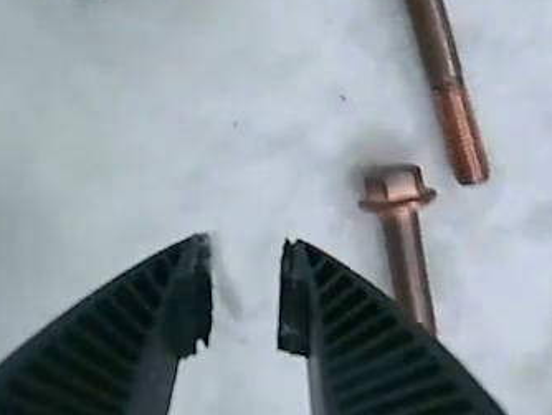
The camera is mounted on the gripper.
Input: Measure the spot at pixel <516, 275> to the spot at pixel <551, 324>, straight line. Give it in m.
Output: 0.02
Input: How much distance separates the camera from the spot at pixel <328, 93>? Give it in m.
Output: 0.21
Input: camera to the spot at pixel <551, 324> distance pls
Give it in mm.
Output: 221
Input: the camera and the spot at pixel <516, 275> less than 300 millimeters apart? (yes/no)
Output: Yes
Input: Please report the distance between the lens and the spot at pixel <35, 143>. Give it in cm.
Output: 21
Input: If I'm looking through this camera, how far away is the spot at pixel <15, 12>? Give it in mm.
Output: 199
